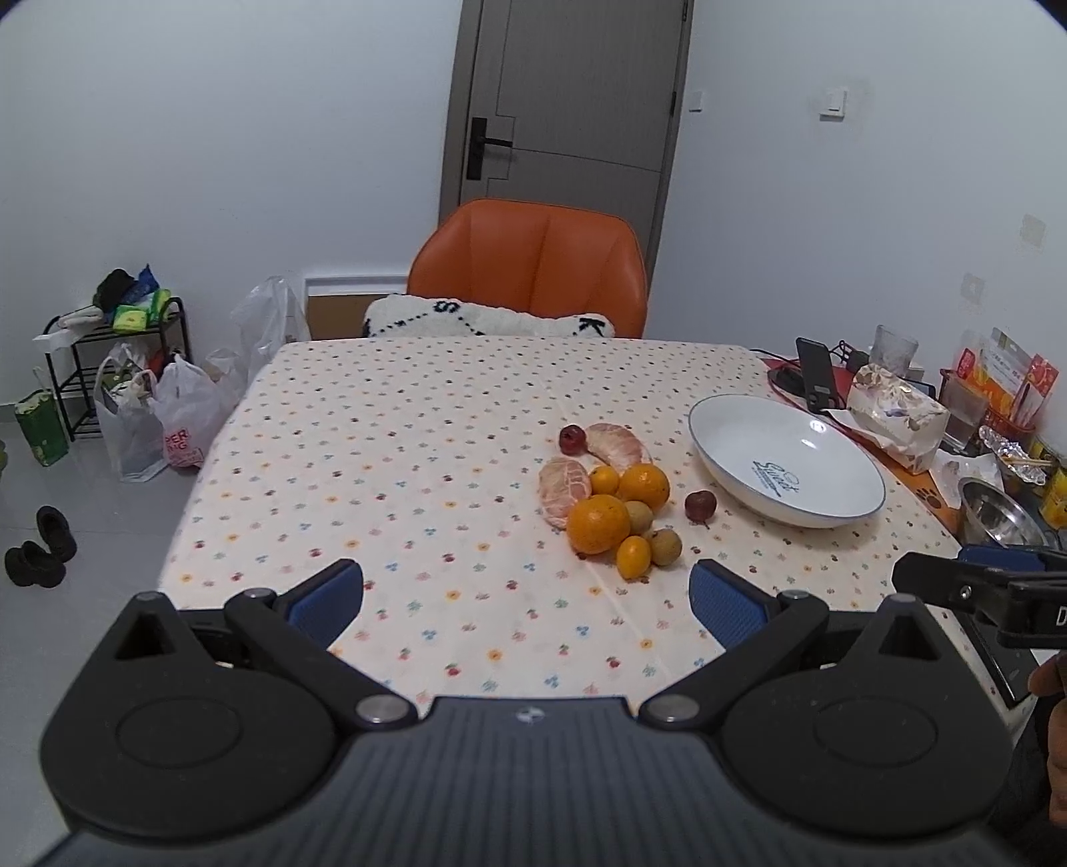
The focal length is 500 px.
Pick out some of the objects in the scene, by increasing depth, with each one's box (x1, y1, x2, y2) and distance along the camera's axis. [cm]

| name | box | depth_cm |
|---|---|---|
| orange fruit | [616, 536, 652, 581] | 31.1 |
| orange fruit | [566, 494, 630, 555] | 31.5 |
| orange fruit | [617, 464, 670, 512] | 35.7 |
| dark red grape | [684, 490, 718, 526] | 36.5 |
| peeled pomelo segment | [538, 457, 592, 530] | 37.1 |
| orange fruit | [590, 465, 620, 495] | 37.7 |
| peeled pomelo segment | [586, 422, 652, 475] | 42.7 |
| dark red grape | [558, 425, 587, 456] | 43.1 |
| white oval plate | [689, 395, 886, 528] | 45.2 |
| clear drinking glass | [870, 325, 919, 377] | 59.2 |
| black phone | [796, 337, 840, 413] | 59.7 |
| orange leather chair | [407, 199, 647, 338] | 96.8 |
| white plastic bag | [93, 355, 167, 482] | 126.9 |
| white plastic bag | [149, 355, 232, 467] | 127.3 |
| white plastic bag | [231, 277, 310, 385] | 145.0 |

